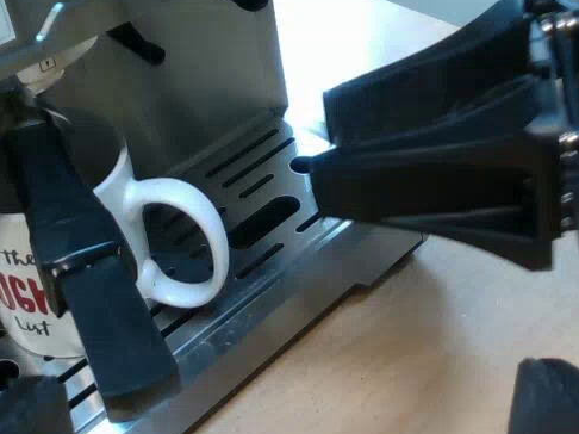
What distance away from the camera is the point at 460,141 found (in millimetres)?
207

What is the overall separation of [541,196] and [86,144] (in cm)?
21.5

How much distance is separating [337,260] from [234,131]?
130mm

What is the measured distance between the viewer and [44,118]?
255mm

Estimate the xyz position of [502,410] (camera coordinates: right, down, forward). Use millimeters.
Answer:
(115, 105, 391)

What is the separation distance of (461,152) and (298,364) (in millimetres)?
238

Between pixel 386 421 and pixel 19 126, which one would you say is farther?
pixel 386 421

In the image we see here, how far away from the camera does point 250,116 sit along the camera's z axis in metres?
0.496

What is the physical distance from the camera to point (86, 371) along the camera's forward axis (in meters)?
0.347

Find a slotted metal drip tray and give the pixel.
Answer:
(266,193)

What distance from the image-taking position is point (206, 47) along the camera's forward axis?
1.428ft

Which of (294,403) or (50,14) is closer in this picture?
(50,14)

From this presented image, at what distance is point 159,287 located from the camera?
1.177 ft

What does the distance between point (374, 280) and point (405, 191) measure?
9.11 inches

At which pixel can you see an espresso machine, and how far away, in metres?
(182,62), 0.426 metres

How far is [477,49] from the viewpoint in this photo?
9.32 inches

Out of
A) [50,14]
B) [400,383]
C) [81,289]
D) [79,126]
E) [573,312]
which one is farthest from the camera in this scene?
[573,312]

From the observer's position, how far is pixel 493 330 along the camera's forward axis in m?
0.433

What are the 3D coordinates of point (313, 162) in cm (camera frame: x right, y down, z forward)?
(0.8, -1.7, 23.5)
